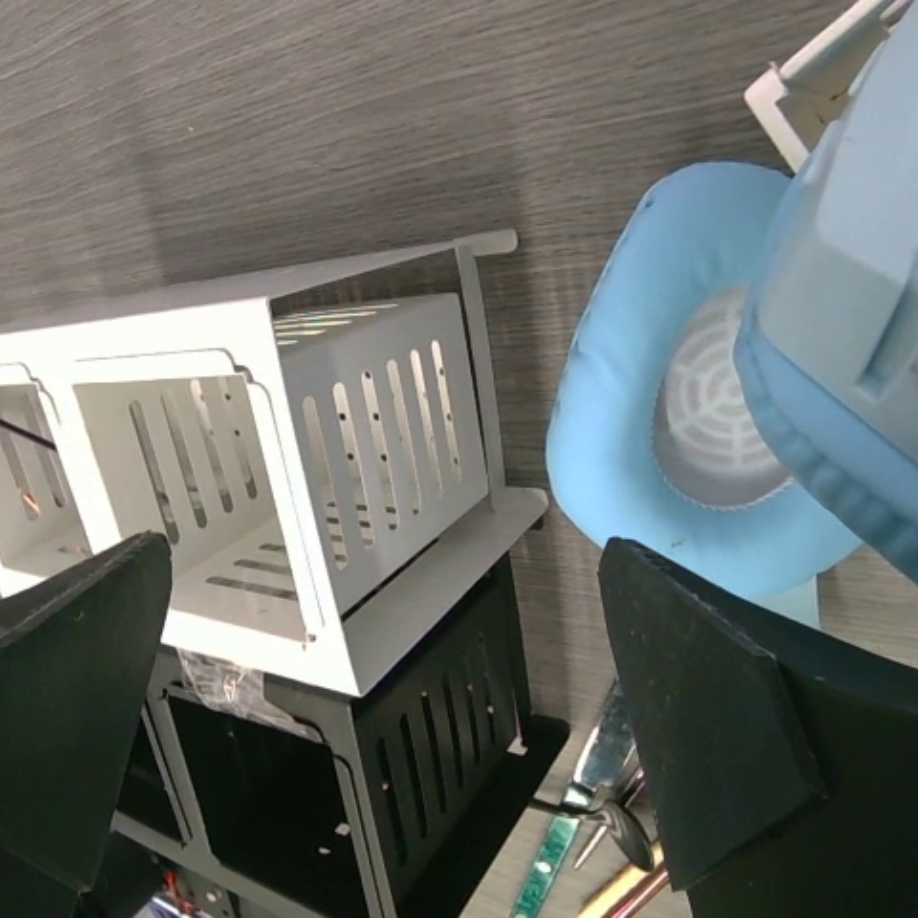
Input: Relative to the gripper, how far over to the left or right is the caddy at 297,440? Answer in a sentence.
Output: The lateral move that lines the hand up with the caddy at 297,440 is 2.1 cm to the left.
Input: would 2 cm of forward travel leave the gripper short of the caddy at 297,440
Output: yep
